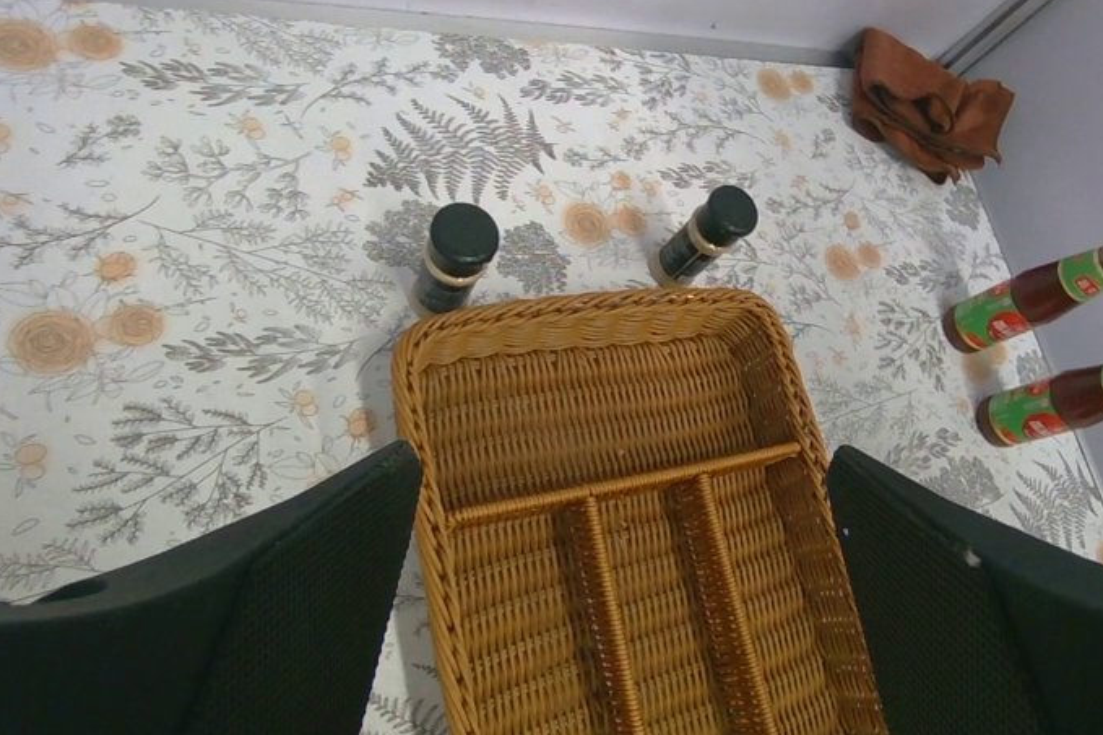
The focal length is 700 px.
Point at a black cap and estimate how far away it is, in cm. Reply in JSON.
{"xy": [730, 215], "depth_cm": 49.9}
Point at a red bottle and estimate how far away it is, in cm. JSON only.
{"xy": [1025, 301], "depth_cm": 62.8}
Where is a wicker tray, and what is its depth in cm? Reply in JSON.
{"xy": [644, 613], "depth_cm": 48.3}
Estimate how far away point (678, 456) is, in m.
0.531
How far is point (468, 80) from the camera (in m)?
0.570
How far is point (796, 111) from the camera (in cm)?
72.2
